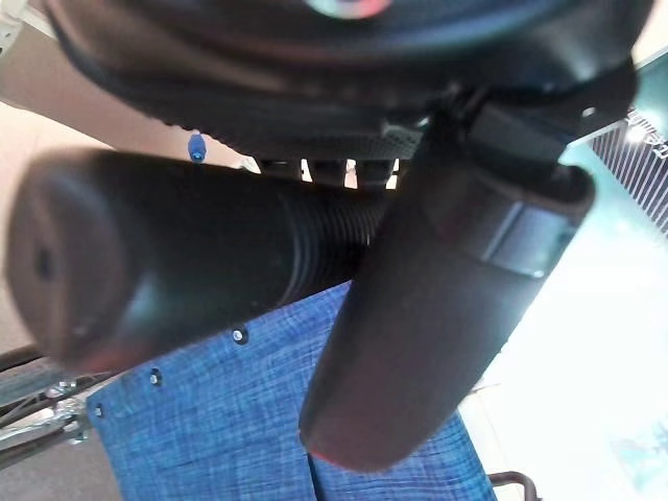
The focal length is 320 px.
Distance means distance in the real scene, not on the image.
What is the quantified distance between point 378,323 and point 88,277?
5.0 cm

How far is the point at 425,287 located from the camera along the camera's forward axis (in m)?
0.06

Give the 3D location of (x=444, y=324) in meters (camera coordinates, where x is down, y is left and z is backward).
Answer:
(0.012, -0.019, -0.063)

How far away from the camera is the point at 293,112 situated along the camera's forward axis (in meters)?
0.06

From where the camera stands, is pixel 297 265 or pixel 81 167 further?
pixel 297 265

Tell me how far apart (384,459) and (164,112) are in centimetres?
9.4

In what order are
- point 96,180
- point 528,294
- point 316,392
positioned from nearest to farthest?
point 96,180, point 528,294, point 316,392

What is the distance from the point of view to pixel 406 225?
0.06 m

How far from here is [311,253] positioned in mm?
70

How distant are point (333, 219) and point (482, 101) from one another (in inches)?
1.63

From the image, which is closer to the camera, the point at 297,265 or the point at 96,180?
the point at 96,180

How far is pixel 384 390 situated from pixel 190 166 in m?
0.06

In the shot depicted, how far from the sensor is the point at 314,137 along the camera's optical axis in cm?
7.4

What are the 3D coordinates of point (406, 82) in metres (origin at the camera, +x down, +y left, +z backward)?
(-0.030, -0.010, -0.053)

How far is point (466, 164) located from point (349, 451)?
0.07m

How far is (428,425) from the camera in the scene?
75mm

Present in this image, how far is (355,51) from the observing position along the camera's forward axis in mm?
47

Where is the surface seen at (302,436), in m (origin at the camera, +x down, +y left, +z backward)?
(0.051, 0.014, -0.092)

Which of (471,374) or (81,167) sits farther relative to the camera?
(471,374)

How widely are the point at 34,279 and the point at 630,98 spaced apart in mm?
105

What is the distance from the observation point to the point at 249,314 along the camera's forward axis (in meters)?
0.06

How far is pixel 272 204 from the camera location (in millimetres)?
63

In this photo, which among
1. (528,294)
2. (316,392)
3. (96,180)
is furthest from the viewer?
(316,392)
